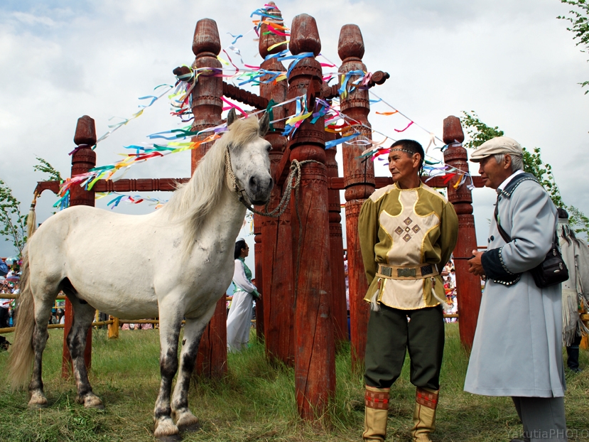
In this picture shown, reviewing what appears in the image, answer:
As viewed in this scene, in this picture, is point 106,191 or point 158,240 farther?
point 106,191

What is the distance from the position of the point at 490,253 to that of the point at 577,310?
3862mm

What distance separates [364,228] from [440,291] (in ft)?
2.14

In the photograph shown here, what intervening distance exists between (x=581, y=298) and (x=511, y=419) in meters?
3.09

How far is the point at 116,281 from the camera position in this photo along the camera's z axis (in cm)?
355

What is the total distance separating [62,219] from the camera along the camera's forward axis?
4.09 meters

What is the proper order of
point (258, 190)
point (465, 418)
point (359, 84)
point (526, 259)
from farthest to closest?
point (359, 84) → point (465, 418) → point (258, 190) → point (526, 259)

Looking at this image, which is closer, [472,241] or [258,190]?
[258,190]

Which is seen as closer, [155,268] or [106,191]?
[155,268]

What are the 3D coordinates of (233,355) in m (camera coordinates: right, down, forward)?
(-0.74, 1.63, 5.48)

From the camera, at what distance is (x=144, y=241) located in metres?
3.53

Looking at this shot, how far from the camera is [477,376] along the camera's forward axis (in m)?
2.60

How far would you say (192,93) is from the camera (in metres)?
4.69

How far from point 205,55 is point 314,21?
1405mm

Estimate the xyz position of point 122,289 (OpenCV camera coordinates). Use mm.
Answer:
(-1339, 533, 3521)

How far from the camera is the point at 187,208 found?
3420 millimetres

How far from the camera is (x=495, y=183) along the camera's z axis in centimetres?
286

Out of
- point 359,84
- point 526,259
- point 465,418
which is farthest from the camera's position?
point 359,84

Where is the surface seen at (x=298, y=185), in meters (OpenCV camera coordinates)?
(0.03, -0.27, 3.44)

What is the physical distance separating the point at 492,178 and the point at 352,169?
2101mm

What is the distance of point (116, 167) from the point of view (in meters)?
4.32

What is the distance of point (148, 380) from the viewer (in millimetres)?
4816

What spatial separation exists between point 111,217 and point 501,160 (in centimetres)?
317
